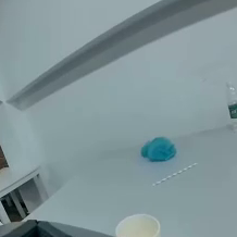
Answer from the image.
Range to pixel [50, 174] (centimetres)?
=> Somewhere near 157.6 cm.
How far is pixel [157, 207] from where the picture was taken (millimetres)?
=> Estimated at 462 mm.
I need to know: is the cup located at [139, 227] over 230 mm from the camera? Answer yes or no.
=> Yes
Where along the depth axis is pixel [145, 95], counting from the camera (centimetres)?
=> Around 116.8 cm.
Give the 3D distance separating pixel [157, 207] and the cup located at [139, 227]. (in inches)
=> roughly 6.8 in
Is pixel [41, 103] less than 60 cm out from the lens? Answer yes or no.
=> No
